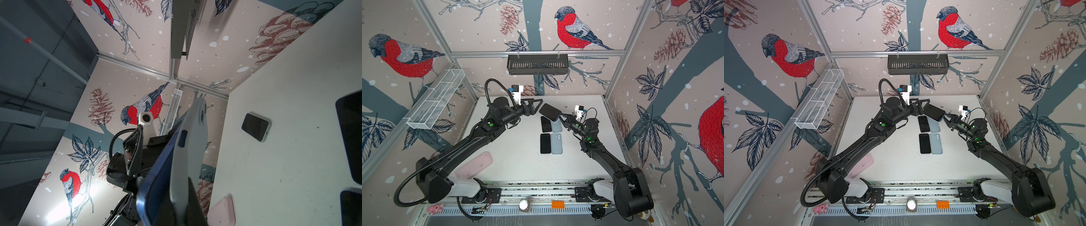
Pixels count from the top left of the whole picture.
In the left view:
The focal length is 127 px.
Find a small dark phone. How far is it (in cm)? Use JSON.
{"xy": [255, 127], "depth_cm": 48.1}
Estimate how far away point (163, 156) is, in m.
0.100
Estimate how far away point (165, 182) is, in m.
0.090
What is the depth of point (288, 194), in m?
0.308
